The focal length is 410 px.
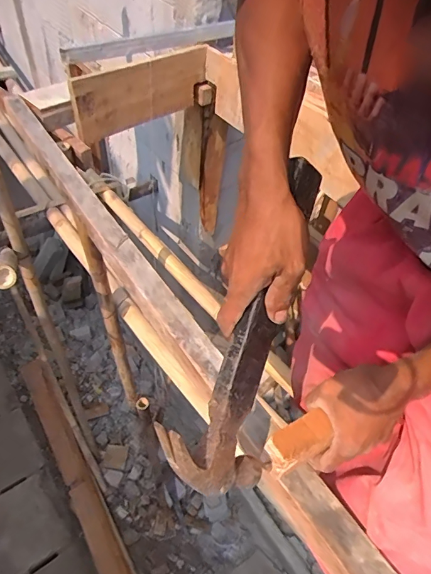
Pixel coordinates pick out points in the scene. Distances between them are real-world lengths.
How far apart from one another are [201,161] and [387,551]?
1.344m

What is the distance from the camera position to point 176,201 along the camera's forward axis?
1.895 meters

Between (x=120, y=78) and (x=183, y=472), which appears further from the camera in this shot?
(x=120, y=78)

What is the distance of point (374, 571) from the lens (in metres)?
0.400

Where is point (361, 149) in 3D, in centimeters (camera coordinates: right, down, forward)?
(10.6, -9.9, 30.0)

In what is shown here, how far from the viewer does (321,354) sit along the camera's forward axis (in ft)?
1.933

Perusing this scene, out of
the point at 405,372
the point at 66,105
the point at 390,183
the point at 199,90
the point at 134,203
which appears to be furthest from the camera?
the point at 134,203

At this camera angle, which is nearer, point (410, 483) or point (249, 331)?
point (249, 331)

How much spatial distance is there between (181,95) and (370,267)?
95.5cm

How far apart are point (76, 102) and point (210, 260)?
44.64 inches

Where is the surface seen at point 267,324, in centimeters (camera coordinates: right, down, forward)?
(4.7, 3.3, 37.1)

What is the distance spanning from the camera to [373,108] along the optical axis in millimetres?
253

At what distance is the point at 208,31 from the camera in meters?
1.269

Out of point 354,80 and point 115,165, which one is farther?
point 115,165

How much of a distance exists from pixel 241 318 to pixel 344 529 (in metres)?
0.254

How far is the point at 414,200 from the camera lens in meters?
0.296

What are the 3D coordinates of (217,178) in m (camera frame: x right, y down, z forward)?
(0.008, -0.418, 1.597)

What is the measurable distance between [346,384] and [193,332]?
0.724ft

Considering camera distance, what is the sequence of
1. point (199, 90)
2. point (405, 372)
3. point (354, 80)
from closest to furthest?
point (354, 80), point (405, 372), point (199, 90)

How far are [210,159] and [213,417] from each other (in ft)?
4.261

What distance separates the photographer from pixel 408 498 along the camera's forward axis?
0.398 meters

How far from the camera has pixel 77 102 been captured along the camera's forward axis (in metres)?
1.029

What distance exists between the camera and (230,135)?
4.727 ft
